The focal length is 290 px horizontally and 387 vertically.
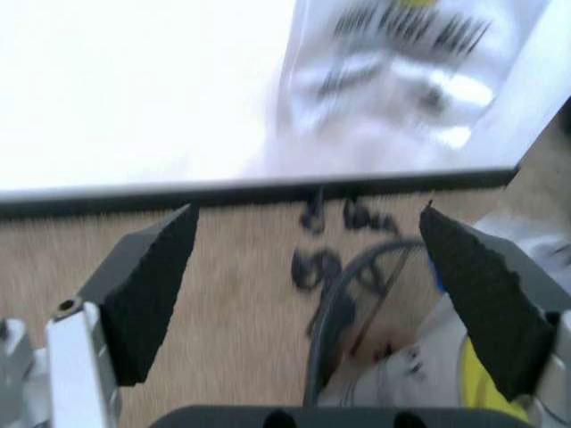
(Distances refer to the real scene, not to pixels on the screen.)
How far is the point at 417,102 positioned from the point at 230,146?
0.992ft

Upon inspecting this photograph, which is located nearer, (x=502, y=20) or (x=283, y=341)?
(x=502, y=20)

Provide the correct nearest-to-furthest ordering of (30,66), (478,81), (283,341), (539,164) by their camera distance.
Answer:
(30,66) → (478,81) → (283,341) → (539,164)

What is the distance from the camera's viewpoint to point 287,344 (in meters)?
0.496

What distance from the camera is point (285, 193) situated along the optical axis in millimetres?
584

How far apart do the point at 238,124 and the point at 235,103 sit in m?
0.029

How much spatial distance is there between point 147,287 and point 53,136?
444 millimetres

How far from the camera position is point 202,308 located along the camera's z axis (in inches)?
19.74

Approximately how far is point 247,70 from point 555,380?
1.351 feet

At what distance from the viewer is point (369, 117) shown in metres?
0.469

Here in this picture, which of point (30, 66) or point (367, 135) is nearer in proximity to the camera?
point (30, 66)

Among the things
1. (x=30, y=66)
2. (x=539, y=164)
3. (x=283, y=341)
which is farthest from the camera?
(x=539, y=164)

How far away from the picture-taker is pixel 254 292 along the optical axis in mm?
535

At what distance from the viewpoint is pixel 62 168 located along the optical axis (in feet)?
1.440

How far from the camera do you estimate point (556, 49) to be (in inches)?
20.64

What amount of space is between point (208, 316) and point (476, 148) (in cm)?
62.6

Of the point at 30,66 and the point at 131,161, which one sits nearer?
the point at 30,66

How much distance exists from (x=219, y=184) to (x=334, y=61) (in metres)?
0.259

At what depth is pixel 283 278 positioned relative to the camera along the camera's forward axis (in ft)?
1.829

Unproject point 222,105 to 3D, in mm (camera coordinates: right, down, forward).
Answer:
(-94, -127, 439)

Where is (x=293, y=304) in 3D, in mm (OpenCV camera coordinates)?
(16, 122, 534)

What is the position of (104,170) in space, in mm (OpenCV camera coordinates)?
(-286, -55, 458)

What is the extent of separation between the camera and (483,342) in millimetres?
91
